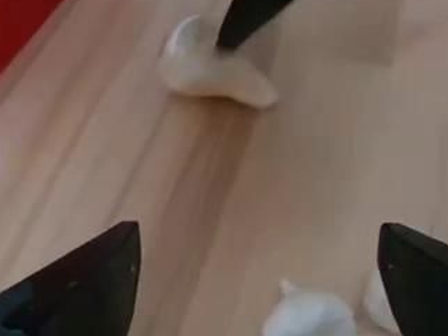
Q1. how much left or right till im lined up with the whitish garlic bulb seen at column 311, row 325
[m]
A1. Right 0.021m.

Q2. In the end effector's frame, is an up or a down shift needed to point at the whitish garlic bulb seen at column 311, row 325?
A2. Down.

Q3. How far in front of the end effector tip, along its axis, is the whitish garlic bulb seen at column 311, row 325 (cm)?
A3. 4.0cm.

